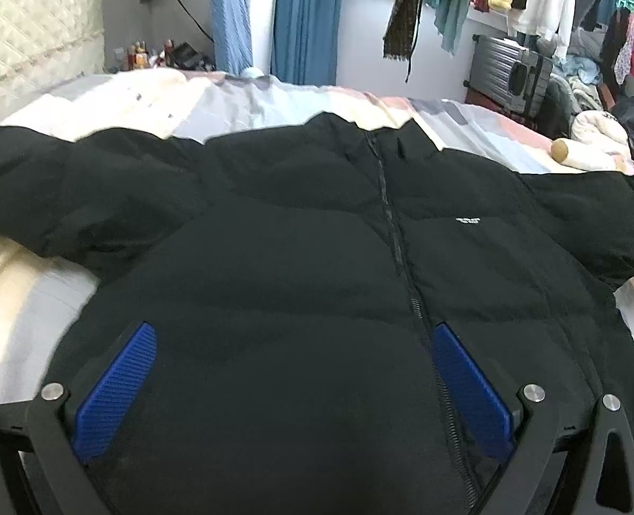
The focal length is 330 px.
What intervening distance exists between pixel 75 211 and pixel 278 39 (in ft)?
6.181

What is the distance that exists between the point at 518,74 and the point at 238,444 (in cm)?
201.3

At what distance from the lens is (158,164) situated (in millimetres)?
323

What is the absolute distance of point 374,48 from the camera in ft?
5.838

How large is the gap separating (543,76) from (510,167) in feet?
4.787

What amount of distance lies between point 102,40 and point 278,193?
36.26 inches

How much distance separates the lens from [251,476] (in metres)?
0.146

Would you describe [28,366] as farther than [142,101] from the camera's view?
No

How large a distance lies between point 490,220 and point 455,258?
0.106 m

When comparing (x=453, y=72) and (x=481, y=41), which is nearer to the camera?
(x=481, y=41)

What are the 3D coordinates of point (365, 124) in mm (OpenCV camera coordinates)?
(99, -261, 603)

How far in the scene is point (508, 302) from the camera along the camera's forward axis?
27.2 centimetres

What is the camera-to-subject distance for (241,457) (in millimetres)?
154

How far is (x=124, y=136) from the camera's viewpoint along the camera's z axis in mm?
304

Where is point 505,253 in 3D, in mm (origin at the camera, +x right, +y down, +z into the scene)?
(215, 0, 329)

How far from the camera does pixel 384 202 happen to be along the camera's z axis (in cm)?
38.8

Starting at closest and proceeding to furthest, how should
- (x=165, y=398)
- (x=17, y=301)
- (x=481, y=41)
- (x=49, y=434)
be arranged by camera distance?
(x=49, y=434) → (x=165, y=398) → (x=17, y=301) → (x=481, y=41)

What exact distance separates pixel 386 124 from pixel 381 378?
0.550 metres

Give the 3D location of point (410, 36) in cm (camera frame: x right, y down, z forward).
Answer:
(40.7, -90.0, 108.8)

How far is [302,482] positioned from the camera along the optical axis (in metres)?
0.146

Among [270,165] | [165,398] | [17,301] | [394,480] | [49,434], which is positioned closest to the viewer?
[49,434]

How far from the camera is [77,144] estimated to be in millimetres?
280

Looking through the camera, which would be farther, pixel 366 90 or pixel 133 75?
pixel 366 90
